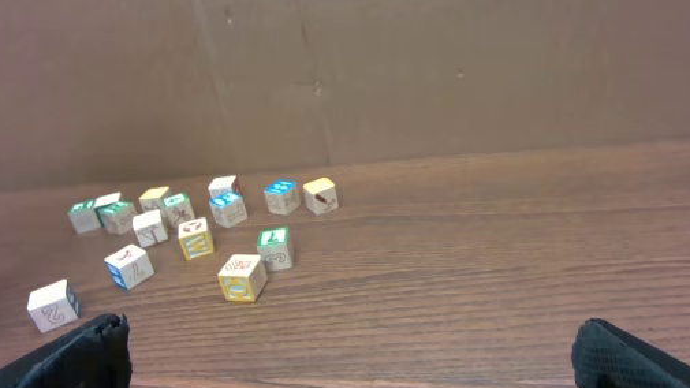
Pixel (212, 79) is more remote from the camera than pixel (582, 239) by 22.6 cm.
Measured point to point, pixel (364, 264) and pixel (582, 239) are 20.6 cm apart.
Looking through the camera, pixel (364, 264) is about 43.1 cm away.
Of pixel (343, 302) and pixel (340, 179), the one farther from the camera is pixel (340, 179).
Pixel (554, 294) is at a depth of 35.0 cm.
